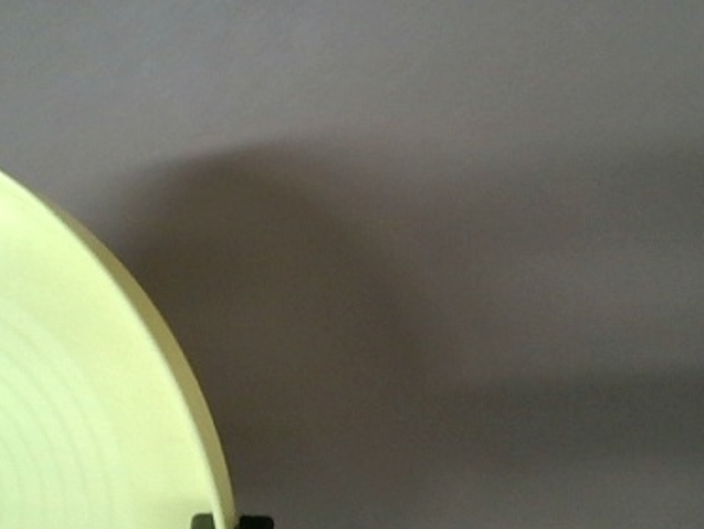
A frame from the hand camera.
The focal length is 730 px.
<question>The spot at 508,528 is how far from the spot at 265,36?
a) 20.8cm
b) 4.5cm
c) 2.1cm
d) 9.7cm</question>
<answer>a) 20.8cm</answer>
<question>What distance separates the spot at 40,101 from the camera?
a) 52.8cm
b) 15.2cm
c) 28.4cm
d) 98.4cm</question>
<answer>c) 28.4cm</answer>
<question>is the spot at 265,36 closer than 65cm to the camera
a) No
b) Yes</question>
<answer>b) Yes</answer>
<question>The spot at 304,509: less than 70cm from camera?
a) No
b) Yes</question>
<answer>b) Yes</answer>
<question>Please compare the spot at 140,356 and the spot at 391,136 and say which is nearer to the camera.
a) the spot at 140,356
b) the spot at 391,136</question>
<answer>a) the spot at 140,356</answer>
<question>From the camera, how far is the spot at 508,528?
a) 14.3cm
b) 28.7cm</question>
<answer>b) 28.7cm</answer>
<question>The spot at 223,16 — depth?
a) 26.3cm
b) 16.1cm</question>
<answer>a) 26.3cm</answer>
<question>How far apart, point to point, are the spot at 391,136 and the spot at 140,356?
a) 20.4cm
b) 13.6cm</question>
<answer>b) 13.6cm</answer>
